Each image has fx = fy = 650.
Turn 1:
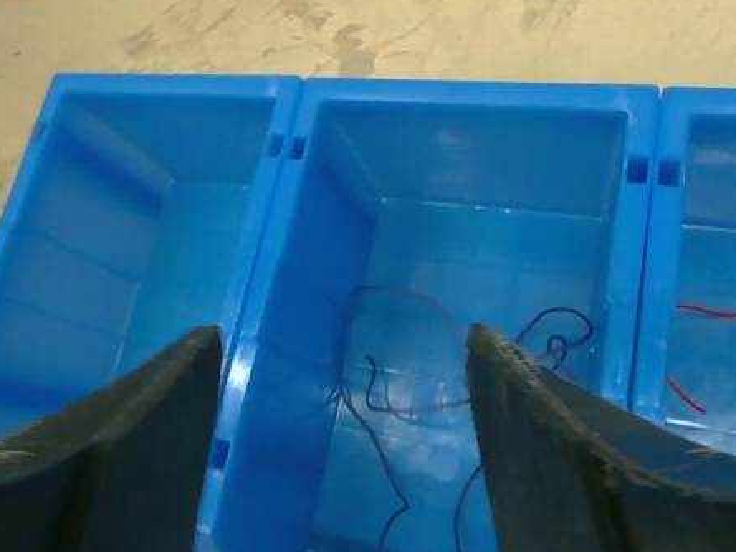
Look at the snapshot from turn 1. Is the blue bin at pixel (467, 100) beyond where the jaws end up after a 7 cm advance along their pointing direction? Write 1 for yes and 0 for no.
1
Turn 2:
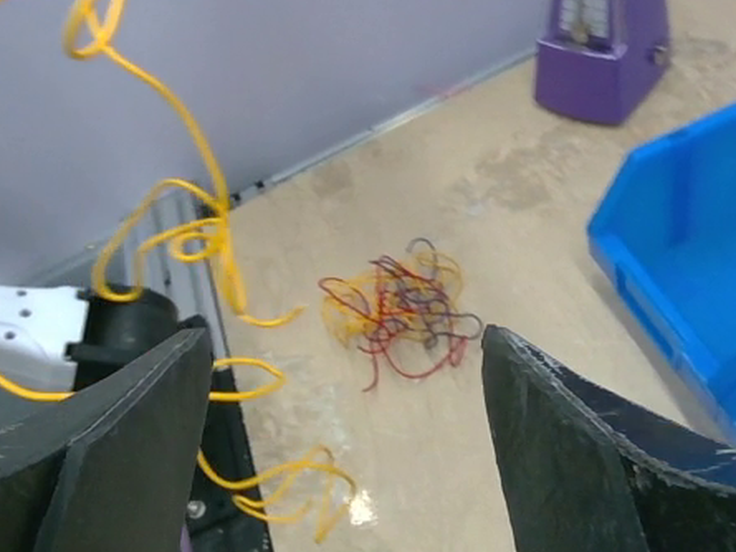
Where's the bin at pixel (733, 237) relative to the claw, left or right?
right
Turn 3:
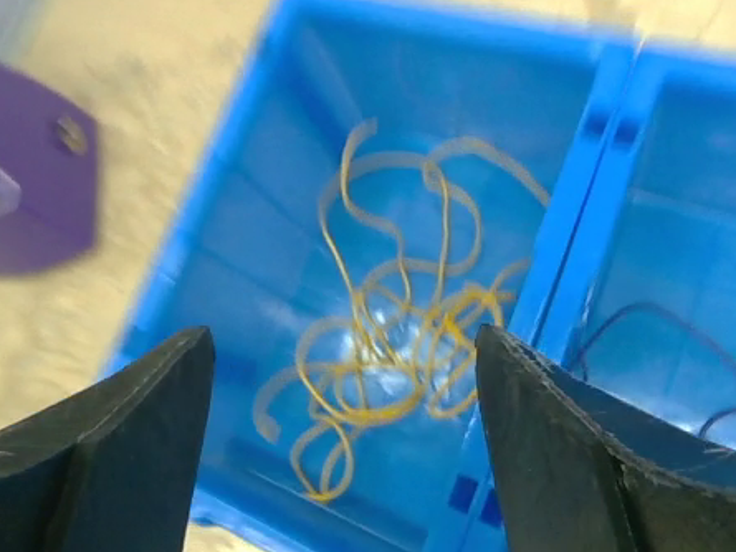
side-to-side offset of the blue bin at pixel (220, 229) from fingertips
5.4 cm left
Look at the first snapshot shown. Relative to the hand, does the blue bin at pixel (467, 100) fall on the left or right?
right
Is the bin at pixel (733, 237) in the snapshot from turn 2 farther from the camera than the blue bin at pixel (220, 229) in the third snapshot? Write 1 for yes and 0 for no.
1
